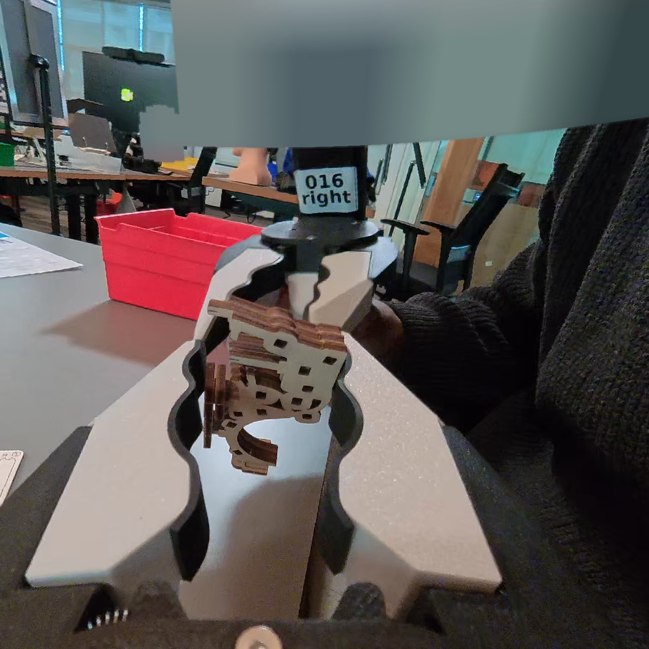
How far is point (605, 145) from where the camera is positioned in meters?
0.259

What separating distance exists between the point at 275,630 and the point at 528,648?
0.034 meters

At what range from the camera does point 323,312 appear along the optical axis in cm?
16.9

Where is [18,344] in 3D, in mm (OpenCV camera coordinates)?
(-297, 20, 350)

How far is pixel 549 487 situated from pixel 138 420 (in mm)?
235

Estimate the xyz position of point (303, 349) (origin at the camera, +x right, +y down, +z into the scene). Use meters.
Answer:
(-0.007, 0.008, 0.114)

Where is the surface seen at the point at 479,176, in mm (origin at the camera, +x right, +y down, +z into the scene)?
(1442, -1377, 4464)

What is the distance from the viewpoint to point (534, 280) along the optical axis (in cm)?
34.4

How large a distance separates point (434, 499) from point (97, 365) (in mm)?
362

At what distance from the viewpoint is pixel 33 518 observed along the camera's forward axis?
0.060m

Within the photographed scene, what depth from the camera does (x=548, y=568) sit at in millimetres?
65

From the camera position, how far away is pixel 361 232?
9.87 inches

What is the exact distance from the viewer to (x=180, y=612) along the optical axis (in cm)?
5.1

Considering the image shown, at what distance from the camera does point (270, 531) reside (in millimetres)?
224

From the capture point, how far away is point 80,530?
59 millimetres

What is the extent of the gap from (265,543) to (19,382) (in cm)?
24.7
